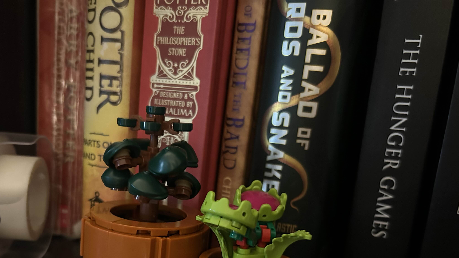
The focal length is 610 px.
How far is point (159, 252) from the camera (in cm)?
21.8
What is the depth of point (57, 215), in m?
0.313
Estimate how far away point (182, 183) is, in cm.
22.5
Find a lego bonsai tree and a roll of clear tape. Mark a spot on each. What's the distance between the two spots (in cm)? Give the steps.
Lego bonsai tree: at (151, 163), depth ≈ 21.5 cm
Roll of clear tape: at (18, 195), depth ≈ 27.0 cm
Gap across the image ≈ 6.3 cm
Depth gap = 27.0 - 21.5 = 5.5 cm
Distance = √(gap across the image² + depth gap²) = √(6.3² + 5.5²) = 8.4 cm
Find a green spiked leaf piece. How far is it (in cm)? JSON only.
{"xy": [228, 214], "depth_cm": 20.6}
